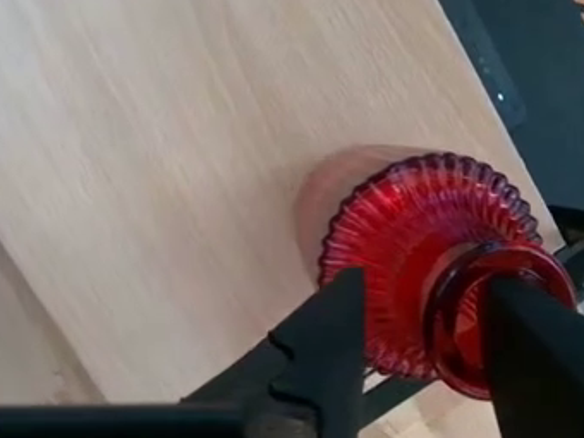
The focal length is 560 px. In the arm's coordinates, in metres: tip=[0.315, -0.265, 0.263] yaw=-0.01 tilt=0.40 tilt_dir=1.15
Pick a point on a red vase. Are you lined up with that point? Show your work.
Red vase: pixel (431, 224)
Going straight down, the gripper lands at: (404, 274)
Gap right in the image ≈ 0.007 m
Gap up in the image ≈ 0.012 m
Image right, in the arm's axes = (cos(yaw), sin(yaw)) = (cos(-0.01), sin(-0.01)) = (1.000, -0.010)
Image up, in the arm's axes = (-sin(yaw), cos(yaw)) = (0.010, 1.000)
Move = gap right × image right + gap up × image up = 0.007 × (1.000, -0.010) + 0.012 × (0.010, 1.000) = (0.007, 0.012) m
New position = tip + move = (0.315, -0.265) + (0.007, 0.012) = (0.322, -0.253) m
Length of the move = √(0.007² + 0.012²) = 0.014 m
Lined up (within 0.02 m)? 0.014 < 0.02, so yes
